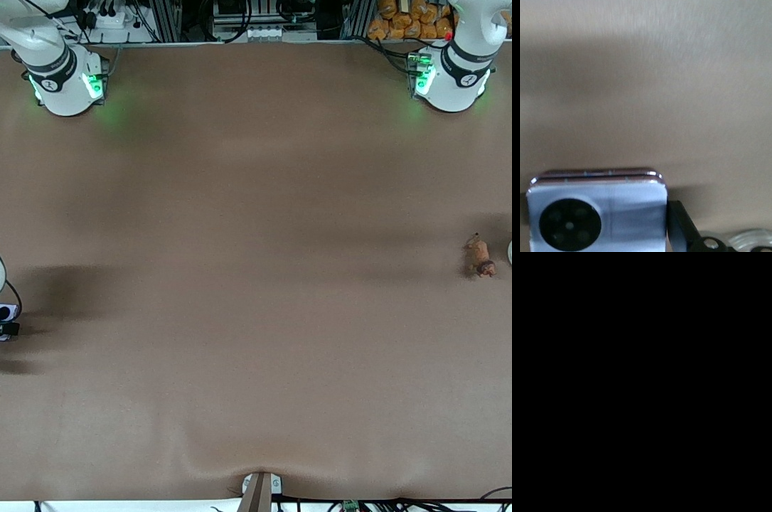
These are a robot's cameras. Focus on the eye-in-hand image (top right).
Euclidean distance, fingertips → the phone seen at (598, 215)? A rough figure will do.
Distance is 2 cm.
